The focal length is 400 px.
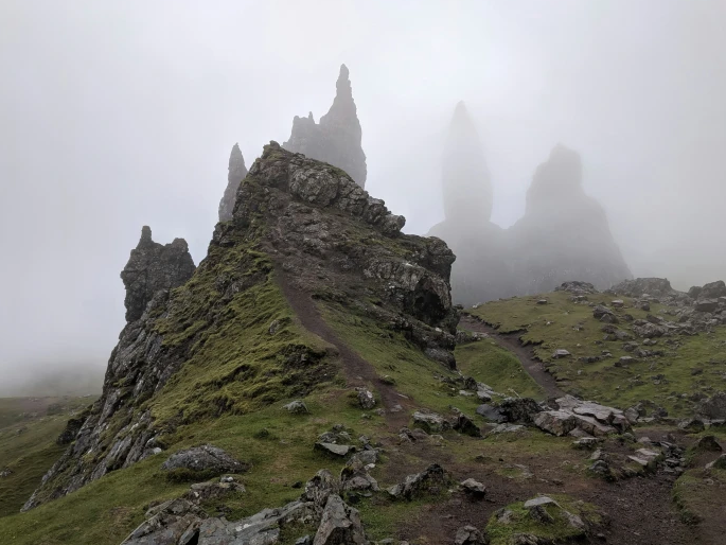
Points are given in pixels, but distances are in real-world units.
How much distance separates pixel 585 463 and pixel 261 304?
45910 millimetres

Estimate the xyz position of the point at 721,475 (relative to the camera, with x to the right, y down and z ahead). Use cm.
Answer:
(1992, 1135, 2290)

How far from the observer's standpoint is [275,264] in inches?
2837

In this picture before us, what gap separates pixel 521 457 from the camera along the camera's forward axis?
26750mm

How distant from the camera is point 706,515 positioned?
1866cm

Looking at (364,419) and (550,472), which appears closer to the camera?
(550,472)

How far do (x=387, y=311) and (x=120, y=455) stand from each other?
131ft

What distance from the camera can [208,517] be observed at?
17.7m

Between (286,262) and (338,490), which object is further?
(286,262)

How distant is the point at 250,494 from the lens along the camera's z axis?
21.0m

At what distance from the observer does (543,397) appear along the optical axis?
71.8 metres

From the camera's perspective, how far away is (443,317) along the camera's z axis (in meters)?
75.3

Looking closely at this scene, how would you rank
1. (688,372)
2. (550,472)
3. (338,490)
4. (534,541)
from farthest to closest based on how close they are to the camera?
(688,372), (550,472), (338,490), (534,541)

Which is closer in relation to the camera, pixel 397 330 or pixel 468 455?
pixel 468 455

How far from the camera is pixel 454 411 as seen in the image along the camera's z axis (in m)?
37.4

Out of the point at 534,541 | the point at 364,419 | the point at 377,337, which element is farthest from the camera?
the point at 377,337

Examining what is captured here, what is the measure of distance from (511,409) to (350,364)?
644 inches

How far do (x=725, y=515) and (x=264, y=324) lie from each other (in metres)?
46.3

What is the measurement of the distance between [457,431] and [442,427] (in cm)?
141

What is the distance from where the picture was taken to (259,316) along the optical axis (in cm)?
5692

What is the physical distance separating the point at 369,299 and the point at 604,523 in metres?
50.8

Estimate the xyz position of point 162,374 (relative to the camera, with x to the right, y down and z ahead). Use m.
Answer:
(-29.03, 14.91, 58.05)

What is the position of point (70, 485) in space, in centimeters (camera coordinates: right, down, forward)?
(-3797, 2765, 5191)
